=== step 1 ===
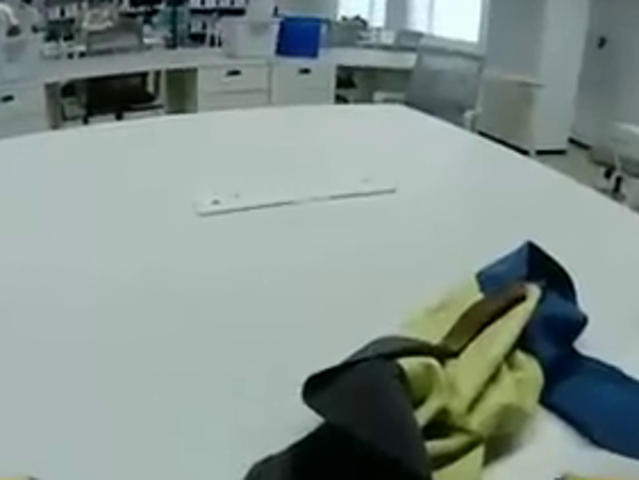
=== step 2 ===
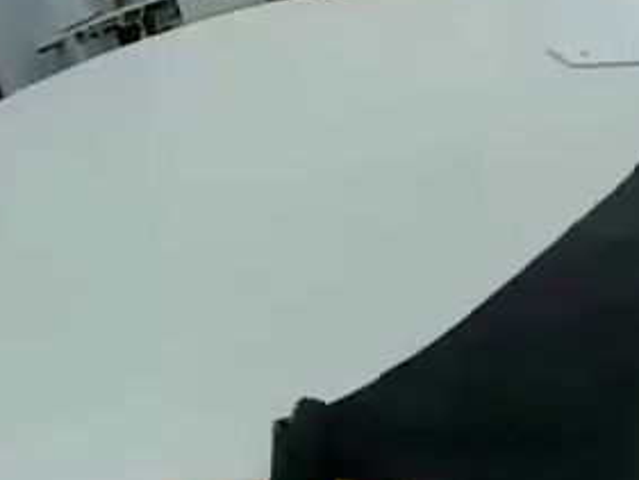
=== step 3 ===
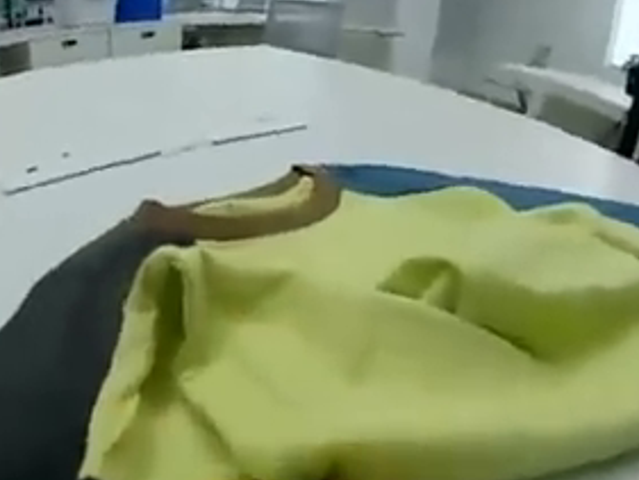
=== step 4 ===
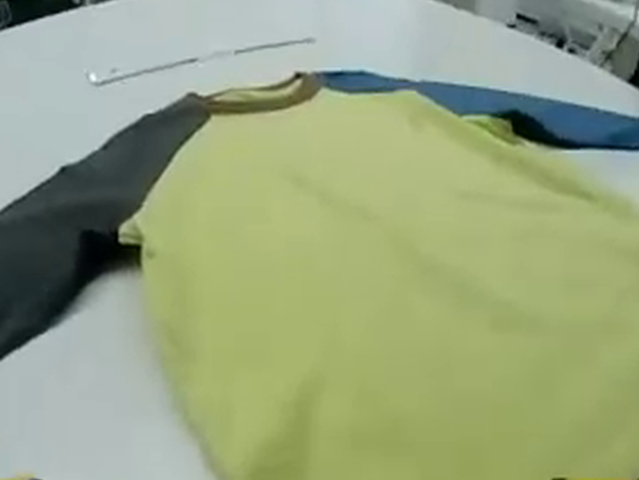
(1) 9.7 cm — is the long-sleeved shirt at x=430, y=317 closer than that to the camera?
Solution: no
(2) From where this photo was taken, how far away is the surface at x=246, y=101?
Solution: 41.9 cm from the camera.
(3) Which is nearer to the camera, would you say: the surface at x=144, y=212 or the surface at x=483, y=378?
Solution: The closer one is the surface at x=483, y=378.
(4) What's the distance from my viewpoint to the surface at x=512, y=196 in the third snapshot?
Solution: 37.1 cm from the camera.
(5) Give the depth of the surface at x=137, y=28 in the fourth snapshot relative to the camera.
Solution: Around 69.5 cm.
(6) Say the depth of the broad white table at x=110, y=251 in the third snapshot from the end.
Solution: Around 27.5 cm.
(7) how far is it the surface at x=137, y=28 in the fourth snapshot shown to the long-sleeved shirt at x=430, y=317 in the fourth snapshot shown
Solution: Just about 69.5 cm.
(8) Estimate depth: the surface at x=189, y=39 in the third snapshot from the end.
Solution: Looks like 77.8 cm.
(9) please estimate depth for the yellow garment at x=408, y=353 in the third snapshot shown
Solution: Depth: 15.0 cm.
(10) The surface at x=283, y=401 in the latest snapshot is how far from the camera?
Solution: I'd say 19.4 cm.
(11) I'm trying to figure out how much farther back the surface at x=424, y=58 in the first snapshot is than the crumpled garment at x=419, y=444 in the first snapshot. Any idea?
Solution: My estimate is 256.5 cm.
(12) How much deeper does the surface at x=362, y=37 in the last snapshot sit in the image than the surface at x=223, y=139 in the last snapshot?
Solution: The surface at x=362, y=37 in the last snapshot sits 27.3 cm further back.
